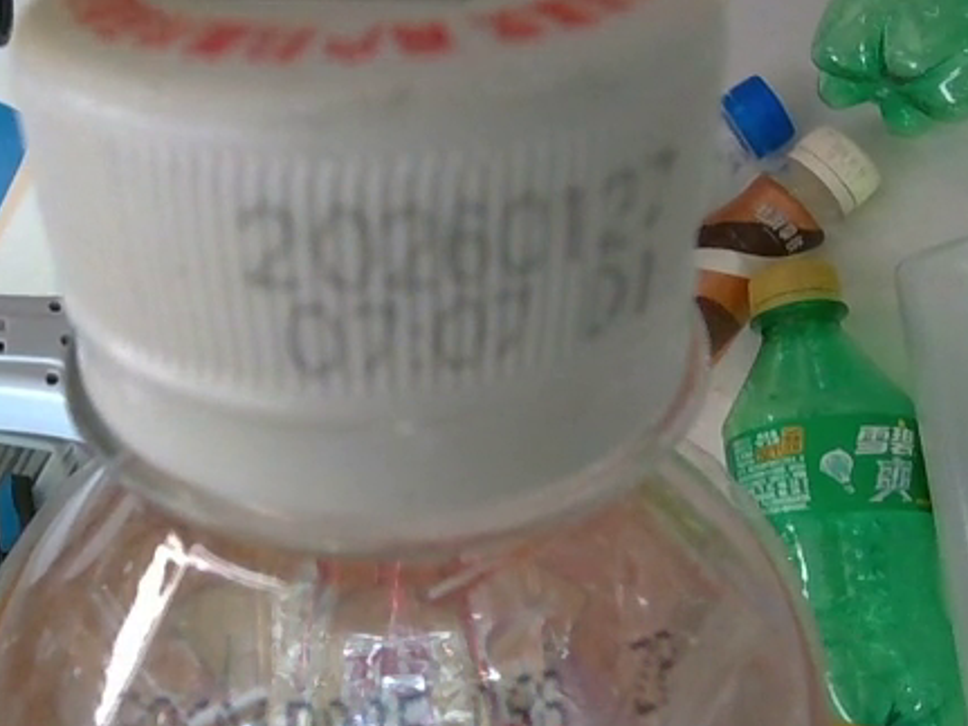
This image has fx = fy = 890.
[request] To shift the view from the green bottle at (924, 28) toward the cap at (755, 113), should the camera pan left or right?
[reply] left
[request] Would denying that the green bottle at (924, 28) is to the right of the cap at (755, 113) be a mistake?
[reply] yes
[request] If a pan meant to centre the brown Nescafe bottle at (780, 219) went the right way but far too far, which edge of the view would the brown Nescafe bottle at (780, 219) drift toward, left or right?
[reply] left
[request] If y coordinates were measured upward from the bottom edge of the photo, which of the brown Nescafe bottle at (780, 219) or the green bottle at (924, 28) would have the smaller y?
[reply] the brown Nescafe bottle
